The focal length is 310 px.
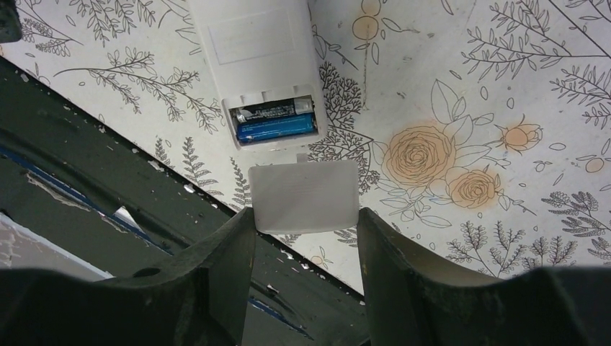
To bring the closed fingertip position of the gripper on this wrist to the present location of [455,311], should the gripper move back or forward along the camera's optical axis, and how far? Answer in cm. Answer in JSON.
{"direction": "back", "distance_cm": 9.8}

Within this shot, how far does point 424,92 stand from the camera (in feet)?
0.543

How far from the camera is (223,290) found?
0.093 meters

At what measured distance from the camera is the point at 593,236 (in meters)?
0.197

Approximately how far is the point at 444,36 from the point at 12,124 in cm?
26.5

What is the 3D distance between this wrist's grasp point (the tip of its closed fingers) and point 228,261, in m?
0.057

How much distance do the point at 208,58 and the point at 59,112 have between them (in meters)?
0.115

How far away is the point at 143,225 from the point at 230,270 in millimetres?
158

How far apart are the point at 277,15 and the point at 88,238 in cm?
21.9

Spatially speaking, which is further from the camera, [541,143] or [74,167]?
[74,167]

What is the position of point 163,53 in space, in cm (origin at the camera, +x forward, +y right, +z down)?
(16.9, -7.9, -6.7)

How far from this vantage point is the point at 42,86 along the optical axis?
18.5cm

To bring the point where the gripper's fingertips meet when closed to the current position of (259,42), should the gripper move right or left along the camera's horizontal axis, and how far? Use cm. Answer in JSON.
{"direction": "left", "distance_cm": 2.2}

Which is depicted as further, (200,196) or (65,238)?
(65,238)

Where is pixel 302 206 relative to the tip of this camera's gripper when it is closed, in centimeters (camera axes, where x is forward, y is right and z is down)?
(-0.7, -0.2, -0.5)

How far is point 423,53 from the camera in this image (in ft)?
0.513

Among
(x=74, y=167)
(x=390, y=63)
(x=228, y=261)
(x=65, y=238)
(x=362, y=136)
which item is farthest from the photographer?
(x=65, y=238)

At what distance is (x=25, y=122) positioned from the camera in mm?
198

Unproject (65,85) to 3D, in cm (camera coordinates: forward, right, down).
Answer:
(18.3, -14.5, -5.4)

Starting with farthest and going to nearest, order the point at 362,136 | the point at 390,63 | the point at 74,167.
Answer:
the point at 74,167 > the point at 362,136 > the point at 390,63

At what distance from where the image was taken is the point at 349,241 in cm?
21.8

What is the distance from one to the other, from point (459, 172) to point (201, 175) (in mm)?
161

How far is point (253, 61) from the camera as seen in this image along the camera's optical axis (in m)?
0.150

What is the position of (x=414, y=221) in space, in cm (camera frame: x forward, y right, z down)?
(20.5, 7.0, 3.0)

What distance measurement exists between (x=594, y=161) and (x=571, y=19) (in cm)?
8.2

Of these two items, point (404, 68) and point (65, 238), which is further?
point (65, 238)

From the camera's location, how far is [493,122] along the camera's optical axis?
0.169 meters
